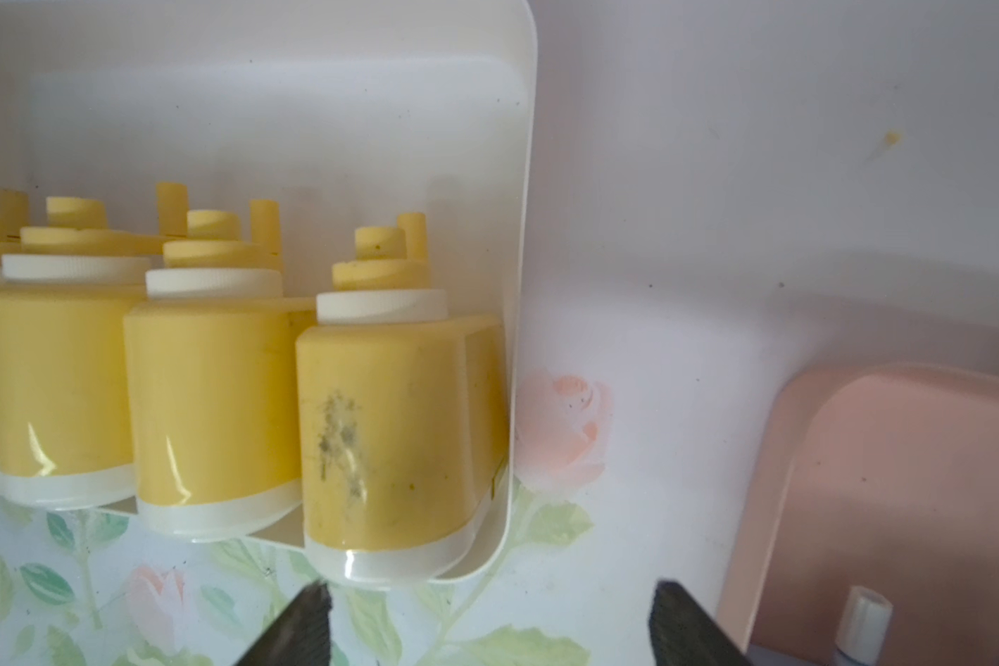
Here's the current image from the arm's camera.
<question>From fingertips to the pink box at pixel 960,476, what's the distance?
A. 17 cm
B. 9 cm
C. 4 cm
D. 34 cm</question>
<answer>A</answer>
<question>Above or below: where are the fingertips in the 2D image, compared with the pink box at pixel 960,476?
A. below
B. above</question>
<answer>A</answer>
